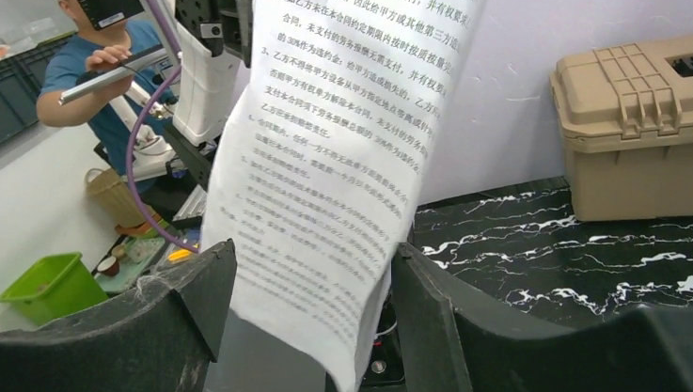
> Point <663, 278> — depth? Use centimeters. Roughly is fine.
55 cm
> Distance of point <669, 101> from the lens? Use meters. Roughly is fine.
0.52 m
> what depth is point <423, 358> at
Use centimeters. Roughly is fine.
10 cm
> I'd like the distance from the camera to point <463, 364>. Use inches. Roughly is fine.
3 in
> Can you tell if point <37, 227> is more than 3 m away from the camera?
Nope
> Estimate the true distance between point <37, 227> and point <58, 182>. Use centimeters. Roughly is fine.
30 cm
